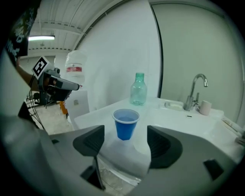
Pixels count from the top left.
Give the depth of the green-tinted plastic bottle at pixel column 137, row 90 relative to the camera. 0.411 m.
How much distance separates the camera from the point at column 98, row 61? 0.856 m.
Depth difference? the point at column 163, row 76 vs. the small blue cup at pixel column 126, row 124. 0.386 m.
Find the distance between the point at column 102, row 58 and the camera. 0.781 m.
